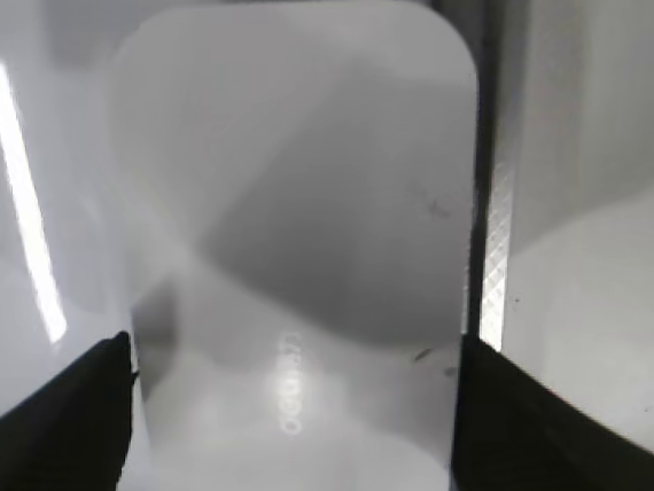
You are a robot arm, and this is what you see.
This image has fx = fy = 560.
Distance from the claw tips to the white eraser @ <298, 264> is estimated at 3cm.
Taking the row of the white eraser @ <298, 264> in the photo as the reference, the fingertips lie below it.
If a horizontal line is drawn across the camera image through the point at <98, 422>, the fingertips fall above it.
